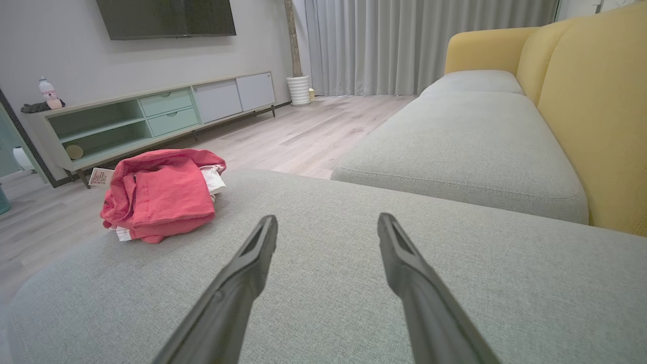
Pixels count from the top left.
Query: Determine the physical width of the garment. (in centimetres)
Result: 15.3 centimeters or so.
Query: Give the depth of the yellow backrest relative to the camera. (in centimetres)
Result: Roughly 54.4 centimeters.
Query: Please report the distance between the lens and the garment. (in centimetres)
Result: 36.9 centimeters or so.
